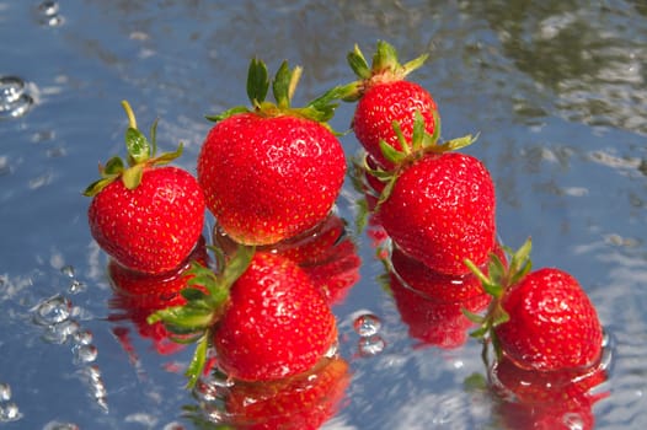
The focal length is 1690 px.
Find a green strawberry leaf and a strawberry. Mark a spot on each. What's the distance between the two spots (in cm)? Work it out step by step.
Green strawberry leaf: at (197, 361), depth ≈ 40.7 cm
Strawberry: at (255, 317), depth ≈ 41.0 cm
Difference in the image plane ≈ 1.7 cm
Depth difference = 41.0 - 40.7 = 0.3 cm
Total distance = √(difference in the image plane² + depth difference²) = √(1.7² + 0.3²) = 1.7 cm
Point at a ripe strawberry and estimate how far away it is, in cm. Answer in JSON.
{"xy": [272, 162], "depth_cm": 45.0}
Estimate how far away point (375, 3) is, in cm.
58.5
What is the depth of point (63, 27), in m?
0.576
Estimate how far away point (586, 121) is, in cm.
52.8
